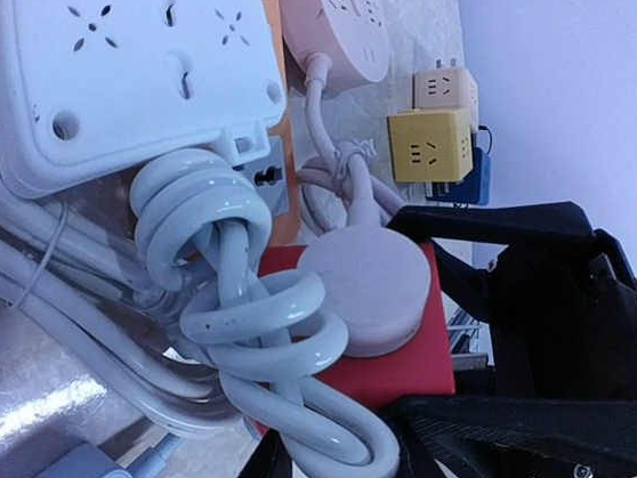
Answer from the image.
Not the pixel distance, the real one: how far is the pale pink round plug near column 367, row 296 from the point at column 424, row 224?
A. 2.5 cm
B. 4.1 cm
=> B.
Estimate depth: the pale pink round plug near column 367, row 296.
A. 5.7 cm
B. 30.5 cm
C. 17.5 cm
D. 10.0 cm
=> D.
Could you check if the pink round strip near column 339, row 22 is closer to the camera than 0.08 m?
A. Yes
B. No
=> B.
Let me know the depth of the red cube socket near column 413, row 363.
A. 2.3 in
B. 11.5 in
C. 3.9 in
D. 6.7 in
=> C.
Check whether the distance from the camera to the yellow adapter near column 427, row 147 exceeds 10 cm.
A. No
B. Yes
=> B.
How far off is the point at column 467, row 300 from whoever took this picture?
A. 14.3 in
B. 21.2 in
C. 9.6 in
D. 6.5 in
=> D.
